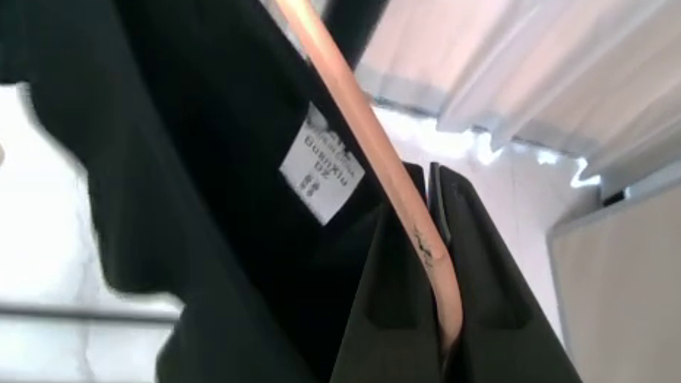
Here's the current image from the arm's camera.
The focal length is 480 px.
Looking at the spot at x=89, y=334 and the spot at x=501, y=135, the camera sits closer to the spot at x=89, y=334.
The distance between the lens and the spot at x=459, y=22 is 109 cm.
The vector from the spot at x=459, y=22 to the spot at x=501, y=135 has a length of 41 cm.
